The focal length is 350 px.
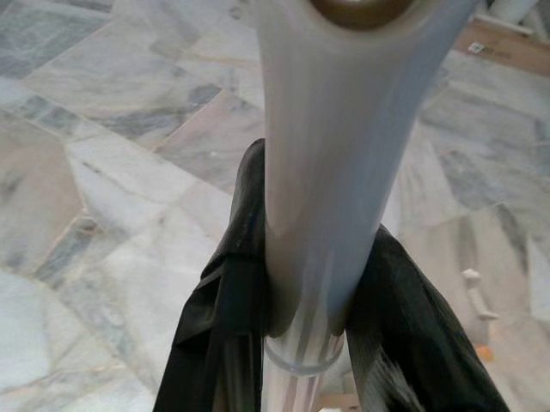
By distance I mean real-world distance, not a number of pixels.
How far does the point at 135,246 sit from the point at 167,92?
18.60 inches

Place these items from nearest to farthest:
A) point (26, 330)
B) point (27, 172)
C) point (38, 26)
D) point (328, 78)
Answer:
point (328, 78) < point (26, 330) < point (27, 172) < point (38, 26)

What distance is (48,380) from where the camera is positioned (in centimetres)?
64.8

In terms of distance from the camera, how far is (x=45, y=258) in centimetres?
74.0

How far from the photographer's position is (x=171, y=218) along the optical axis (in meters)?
0.841

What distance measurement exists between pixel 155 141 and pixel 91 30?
0.446 m

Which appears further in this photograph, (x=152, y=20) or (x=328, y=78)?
(x=152, y=20)

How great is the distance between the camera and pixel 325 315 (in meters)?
0.074

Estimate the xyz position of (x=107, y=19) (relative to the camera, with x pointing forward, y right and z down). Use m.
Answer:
(1.081, -0.535, -0.581)

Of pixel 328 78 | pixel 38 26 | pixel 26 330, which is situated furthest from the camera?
pixel 38 26

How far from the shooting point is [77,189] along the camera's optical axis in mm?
826

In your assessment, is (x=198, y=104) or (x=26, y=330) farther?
(x=198, y=104)

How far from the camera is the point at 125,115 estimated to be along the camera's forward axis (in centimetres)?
93.8

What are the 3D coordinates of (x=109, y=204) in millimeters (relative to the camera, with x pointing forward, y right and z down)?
(824, -403, -1)

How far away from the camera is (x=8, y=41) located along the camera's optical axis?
3.146 ft

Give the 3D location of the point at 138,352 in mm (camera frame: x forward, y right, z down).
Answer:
(700, -284, 299)

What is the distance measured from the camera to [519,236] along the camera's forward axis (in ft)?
3.474

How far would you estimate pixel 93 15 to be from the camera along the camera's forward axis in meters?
1.076

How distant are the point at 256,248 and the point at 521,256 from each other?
120.1 centimetres

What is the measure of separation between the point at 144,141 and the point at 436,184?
867 mm

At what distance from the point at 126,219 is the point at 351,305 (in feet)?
2.725

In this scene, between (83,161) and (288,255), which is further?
(83,161)

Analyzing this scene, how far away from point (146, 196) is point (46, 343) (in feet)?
1.193
